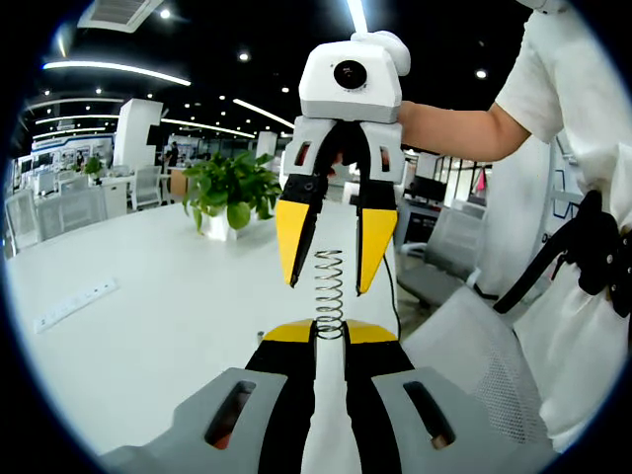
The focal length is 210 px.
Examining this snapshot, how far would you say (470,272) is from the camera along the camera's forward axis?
50.34 inches

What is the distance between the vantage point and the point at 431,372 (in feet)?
0.175

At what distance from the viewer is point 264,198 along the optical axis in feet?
2.247

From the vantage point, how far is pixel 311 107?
13.8 cm

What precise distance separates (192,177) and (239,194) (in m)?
0.243

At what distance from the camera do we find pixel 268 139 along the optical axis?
17.733 feet

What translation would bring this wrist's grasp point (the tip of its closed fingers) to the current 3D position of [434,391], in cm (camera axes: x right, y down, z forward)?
(3.2, -0.7, -7.1)

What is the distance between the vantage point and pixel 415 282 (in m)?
1.234

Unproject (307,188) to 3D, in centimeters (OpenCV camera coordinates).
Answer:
(-1.0, -2.7, 12.8)

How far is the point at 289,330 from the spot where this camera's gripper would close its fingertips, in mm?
33

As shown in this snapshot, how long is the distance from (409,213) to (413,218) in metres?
0.083

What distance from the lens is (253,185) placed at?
0.584 meters

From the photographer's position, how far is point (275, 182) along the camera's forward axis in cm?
67.1

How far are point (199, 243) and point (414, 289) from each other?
3.801ft

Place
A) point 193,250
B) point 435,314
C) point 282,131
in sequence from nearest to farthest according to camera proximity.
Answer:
point 435,314 → point 193,250 → point 282,131

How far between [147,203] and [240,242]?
273.3 cm

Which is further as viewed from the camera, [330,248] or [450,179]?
[450,179]

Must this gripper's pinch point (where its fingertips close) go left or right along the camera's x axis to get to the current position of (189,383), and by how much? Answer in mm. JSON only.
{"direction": "left", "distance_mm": 184}

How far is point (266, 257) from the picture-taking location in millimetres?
595

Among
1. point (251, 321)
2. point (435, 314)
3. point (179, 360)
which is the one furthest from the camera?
point (251, 321)

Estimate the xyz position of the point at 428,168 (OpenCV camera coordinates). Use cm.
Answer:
(316.7, -190.7, 559.3)

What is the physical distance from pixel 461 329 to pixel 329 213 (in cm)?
111.8

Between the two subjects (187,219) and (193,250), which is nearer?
(193,250)

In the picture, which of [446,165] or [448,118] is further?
[446,165]

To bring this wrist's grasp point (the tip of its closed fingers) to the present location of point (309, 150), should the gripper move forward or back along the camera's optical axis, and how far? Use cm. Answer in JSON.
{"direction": "forward", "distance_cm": 2.4}

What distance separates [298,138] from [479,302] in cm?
30.6

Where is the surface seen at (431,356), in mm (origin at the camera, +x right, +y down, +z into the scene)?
(163, 192, 245)
